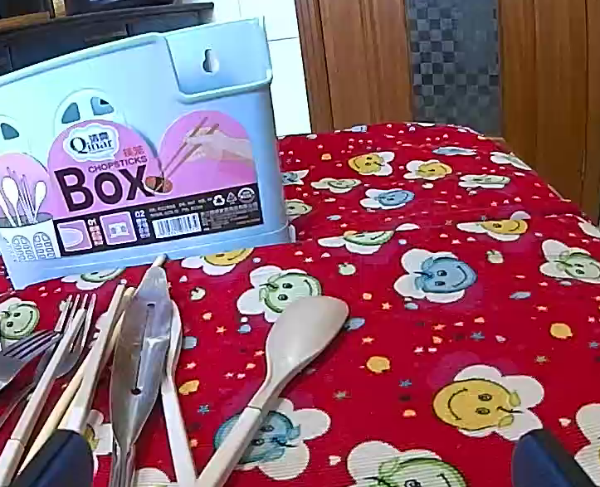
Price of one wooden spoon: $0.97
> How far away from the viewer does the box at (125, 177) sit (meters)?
0.263 meters
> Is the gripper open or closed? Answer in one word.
Open
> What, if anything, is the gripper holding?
The gripper is not holding anything.
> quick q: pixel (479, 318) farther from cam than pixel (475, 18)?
no
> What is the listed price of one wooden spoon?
$0.97
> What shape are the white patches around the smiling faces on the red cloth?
They are shaped like flowers with rounded petals.
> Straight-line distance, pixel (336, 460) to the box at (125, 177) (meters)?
0.188 meters
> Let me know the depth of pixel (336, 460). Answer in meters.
0.145 meters
